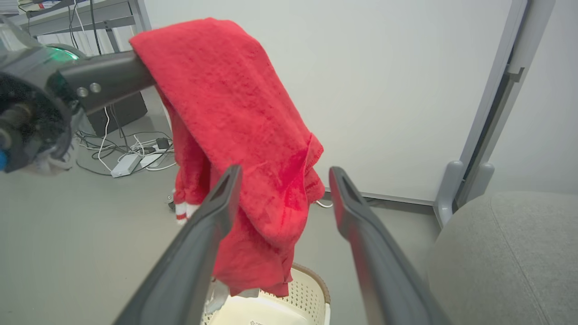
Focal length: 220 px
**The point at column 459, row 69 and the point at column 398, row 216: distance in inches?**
Approx. 19.9 in.

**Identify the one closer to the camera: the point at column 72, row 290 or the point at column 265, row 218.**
The point at column 265, row 218.

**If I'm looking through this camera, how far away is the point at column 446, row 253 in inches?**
Approx. 16.0 in.

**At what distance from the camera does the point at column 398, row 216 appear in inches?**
Approx. 31.1 in.

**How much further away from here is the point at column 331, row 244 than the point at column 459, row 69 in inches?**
Approx. 7.4 in.

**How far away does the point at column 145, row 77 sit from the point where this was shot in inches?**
Approx. 4.4 in.

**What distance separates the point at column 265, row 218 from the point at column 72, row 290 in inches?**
Approx. 34.5 in.

